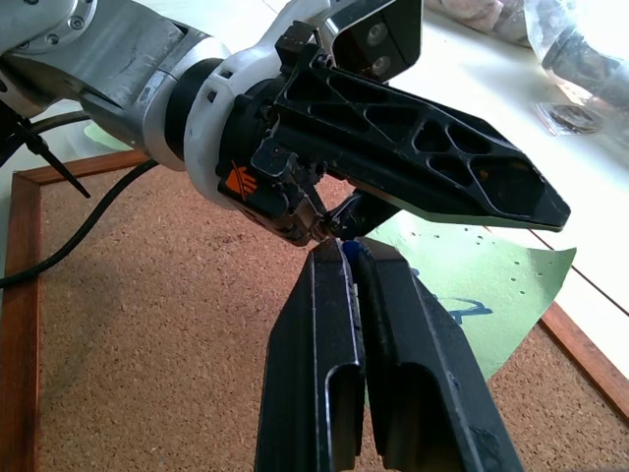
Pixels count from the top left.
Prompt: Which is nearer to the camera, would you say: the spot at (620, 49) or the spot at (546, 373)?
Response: The spot at (546, 373) is closer.

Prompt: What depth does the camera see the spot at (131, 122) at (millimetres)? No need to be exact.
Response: Around 143 millimeters.

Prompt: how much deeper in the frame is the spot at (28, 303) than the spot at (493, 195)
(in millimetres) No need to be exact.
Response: Something like 117 millimeters.

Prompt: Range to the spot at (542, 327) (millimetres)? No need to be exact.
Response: 222 millimeters.

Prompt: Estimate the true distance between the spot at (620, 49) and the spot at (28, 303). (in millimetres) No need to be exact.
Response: 486 millimeters or so.

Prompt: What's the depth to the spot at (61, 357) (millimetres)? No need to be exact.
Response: About 194 millimeters from the camera.

